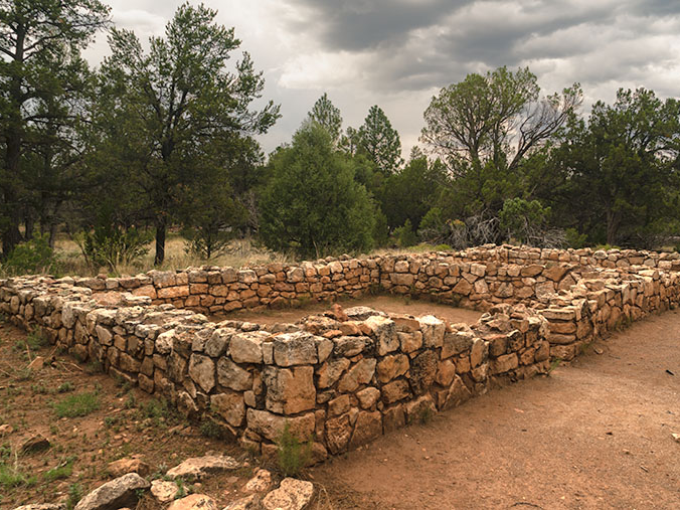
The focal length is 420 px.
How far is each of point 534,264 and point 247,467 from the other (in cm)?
1127

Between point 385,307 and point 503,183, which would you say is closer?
point 385,307

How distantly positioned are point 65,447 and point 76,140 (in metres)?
17.0

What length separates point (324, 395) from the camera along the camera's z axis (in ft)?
11.7

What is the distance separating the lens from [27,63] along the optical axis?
48.1 feet

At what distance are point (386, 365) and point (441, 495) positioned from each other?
3.95 ft

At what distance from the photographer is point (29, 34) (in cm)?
1596

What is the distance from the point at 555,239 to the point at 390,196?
14282 millimetres

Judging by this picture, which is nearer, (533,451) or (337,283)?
(533,451)

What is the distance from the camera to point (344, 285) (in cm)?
1179

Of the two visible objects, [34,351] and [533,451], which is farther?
[34,351]

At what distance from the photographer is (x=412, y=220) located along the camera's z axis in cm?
3166

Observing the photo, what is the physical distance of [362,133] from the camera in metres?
41.9

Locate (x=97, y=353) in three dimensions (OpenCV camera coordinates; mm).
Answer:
(-3135, 1278, 5616)

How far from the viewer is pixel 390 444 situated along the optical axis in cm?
384

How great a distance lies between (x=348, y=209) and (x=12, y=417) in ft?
45.0

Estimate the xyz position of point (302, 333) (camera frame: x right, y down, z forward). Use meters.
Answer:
(-0.33, 0.70, 3.72)

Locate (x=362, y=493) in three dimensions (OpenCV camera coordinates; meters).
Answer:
(0.18, 1.80, 3.14)

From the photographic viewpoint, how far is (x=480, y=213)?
23389 millimetres

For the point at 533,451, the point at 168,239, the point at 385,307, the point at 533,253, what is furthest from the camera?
the point at 168,239

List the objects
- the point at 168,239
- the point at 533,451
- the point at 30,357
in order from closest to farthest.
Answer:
the point at 533,451 → the point at 30,357 → the point at 168,239

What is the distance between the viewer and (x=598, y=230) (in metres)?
27.1

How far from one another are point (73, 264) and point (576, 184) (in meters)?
27.6
